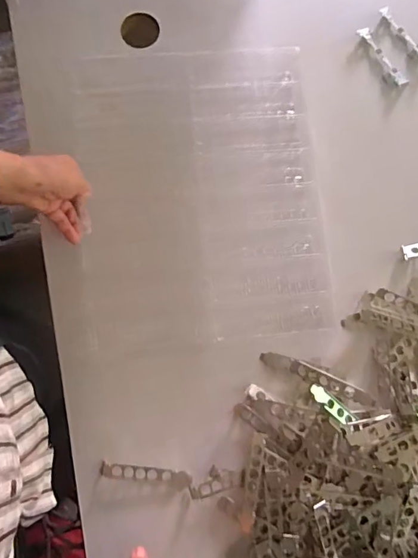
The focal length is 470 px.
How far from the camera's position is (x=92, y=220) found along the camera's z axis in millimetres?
639

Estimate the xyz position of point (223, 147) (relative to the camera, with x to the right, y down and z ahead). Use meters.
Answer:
(0.020, -0.187, 0.675)

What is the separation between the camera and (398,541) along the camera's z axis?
57.1 centimetres

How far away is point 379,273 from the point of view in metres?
0.655

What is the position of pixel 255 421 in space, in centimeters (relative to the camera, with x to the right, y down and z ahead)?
(6.1, 18.8, 60.9)

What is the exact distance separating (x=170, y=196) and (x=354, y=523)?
48.2 centimetres

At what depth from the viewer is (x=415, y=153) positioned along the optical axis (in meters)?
0.673

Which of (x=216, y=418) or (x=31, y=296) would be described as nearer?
(x=216, y=418)

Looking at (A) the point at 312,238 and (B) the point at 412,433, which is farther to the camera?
(A) the point at 312,238

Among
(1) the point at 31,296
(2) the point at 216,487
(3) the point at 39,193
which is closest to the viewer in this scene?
(3) the point at 39,193

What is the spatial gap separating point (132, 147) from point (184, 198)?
0.339ft

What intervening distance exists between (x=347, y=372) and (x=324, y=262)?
0.502 ft

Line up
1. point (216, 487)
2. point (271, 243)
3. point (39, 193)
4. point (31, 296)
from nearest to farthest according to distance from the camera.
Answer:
point (39, 193) → point (216, 487) → point (271, 243) → point (31, 296)

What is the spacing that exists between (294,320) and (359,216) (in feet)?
0.598

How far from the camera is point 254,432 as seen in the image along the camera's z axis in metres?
0.604

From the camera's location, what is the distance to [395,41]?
28.70 inches

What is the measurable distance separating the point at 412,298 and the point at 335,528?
31.6 centimetres

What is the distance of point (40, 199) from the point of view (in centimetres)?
54.8

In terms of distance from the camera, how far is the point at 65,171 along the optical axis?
0.563 metres

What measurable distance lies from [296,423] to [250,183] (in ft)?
1.102

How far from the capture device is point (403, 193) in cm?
67.2

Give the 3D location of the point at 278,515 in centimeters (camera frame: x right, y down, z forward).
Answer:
(8.8, 29.8, 57.7)
